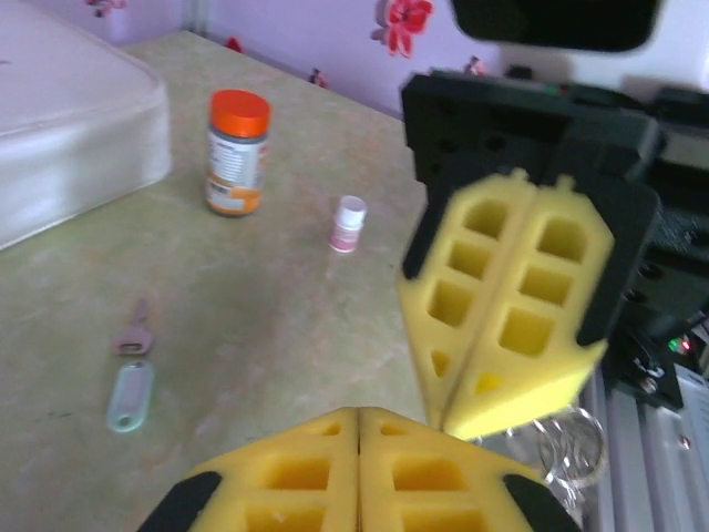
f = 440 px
Question: If an opening were sized for the pale green key tag near x=129, y=405 but the bottle near x=239, y=116 needed to pass through, would it be too wide or too narrow?
Answer: too narrow

Question: Is it a mistake to try to cover the pale green key tag near x=129, y=405 with a cloth cut exactly to the outline of the bottle near x=239, y=116?
Answer: no

Question: If the pale green key tag near x=129, y=405 drifted to the right in the image and the bottle near x=239, y=116 didn't move, would the two get closer horizontally?
Answer: yes

Question: If the pale green key tag near x=129, y=405 slides right in the image, does the sideways gap between it and the bottle near x=239, y=116 get smaller?
Answer: yes

